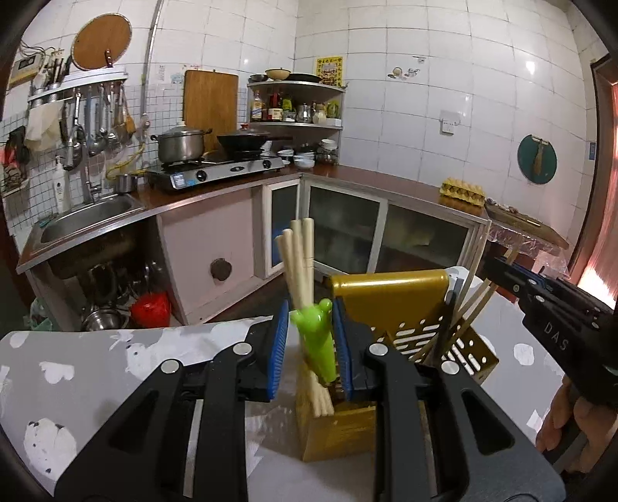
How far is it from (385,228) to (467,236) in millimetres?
465

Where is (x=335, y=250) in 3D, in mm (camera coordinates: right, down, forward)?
(170, 24, 1543)

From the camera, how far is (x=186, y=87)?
108.6cm

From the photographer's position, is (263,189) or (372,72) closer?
(263,189)

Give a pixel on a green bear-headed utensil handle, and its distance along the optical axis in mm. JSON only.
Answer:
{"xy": [317, 344], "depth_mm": 113}

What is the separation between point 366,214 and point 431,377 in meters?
1.295

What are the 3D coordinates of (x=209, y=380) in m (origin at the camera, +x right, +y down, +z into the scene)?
(-0.030, 0.041, 0.060)

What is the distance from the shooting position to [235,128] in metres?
1.511

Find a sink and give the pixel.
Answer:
(85, 216)

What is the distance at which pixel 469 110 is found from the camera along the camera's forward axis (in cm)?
115.5

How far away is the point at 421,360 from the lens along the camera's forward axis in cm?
20.2

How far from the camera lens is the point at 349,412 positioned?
4.28 inches

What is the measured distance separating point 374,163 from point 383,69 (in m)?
0.778

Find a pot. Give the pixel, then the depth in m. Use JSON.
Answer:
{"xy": [182, 143], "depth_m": 0.911}

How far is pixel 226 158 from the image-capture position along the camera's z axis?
1.229 m

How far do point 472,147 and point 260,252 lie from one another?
1.575m

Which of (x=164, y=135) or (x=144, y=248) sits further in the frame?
(x=144, y=248)

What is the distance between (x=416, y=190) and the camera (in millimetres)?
1280

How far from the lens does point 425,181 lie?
1.541 m

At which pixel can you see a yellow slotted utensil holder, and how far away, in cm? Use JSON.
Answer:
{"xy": [390, 305], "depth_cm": 17.5}

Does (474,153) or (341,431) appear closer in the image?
(341,431)
